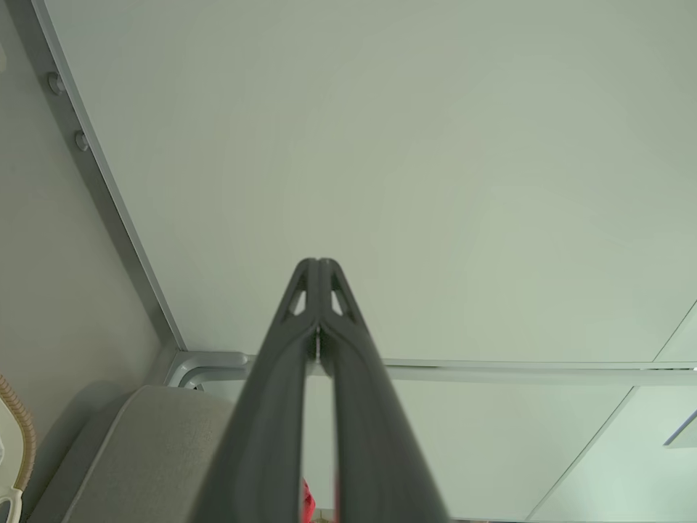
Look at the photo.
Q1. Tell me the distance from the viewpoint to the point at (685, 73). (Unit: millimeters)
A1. 496

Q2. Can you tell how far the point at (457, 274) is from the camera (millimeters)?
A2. 735

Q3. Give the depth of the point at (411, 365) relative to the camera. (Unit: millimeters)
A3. 920

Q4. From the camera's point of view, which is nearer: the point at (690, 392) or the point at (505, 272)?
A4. point at (505, 272)

